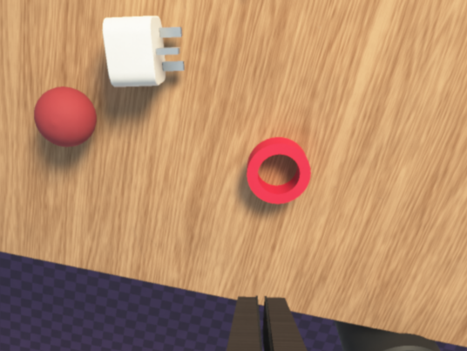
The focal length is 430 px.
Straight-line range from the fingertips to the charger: 20.8 centimetres.
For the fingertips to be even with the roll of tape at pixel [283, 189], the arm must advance 21.8 centimetres.
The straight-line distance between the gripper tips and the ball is 22.8 centimetres.
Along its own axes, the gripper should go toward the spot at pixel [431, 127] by 14.1 centimetres to the right and 1.0 centimetres up.
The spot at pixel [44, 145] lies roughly 28.3 centimetres from the fingertips.
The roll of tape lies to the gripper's right.
